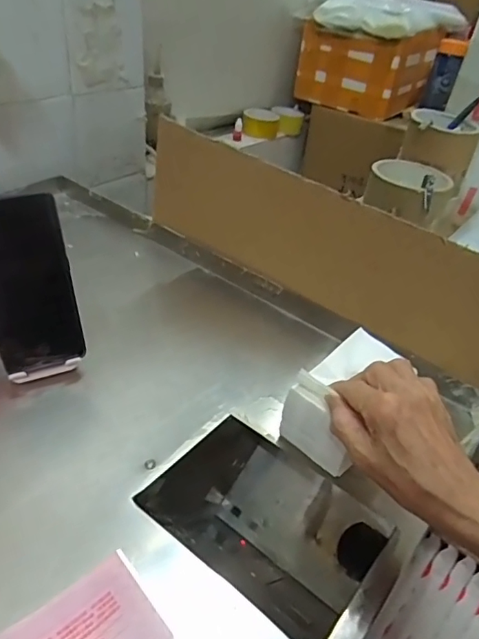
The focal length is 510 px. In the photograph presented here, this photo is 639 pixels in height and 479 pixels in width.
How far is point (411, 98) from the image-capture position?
1297 millimetres

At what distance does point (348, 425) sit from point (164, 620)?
181 millimetres

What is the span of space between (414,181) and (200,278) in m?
0.291

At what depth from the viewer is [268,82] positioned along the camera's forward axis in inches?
53.50

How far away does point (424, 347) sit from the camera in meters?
0.530

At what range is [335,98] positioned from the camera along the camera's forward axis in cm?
123.6

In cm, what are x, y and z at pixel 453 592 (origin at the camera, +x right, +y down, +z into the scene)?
(17.7, 22.6, 42.1)

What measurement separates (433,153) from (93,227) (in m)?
0.483

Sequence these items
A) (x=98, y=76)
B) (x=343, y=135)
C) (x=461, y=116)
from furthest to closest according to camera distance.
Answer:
1. (x=343, y=135)
2. (x=98, y=76)
3. (x=461, y=116)

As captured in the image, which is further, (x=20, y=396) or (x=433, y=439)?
(x=20, y=396)

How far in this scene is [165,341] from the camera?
22.97 inches

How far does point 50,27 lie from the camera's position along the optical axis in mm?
711

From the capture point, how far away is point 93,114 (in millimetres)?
828

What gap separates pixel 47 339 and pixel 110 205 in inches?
13.51

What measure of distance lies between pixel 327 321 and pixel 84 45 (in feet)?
1.843

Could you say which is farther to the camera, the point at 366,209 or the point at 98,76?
the point at 98,76

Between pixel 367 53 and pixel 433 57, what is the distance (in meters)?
0.188

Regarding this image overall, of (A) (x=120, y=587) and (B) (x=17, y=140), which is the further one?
(B) (x=17, y=140)

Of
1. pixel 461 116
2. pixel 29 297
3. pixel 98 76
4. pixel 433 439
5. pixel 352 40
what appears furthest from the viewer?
pixel 352 40

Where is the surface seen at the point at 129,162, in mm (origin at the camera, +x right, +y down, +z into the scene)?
(-201, -287, 931)

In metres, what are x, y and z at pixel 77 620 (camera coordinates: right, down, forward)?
(-0.106, 0.196, 0.332)

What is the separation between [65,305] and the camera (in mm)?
491

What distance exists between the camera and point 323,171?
1344 mm
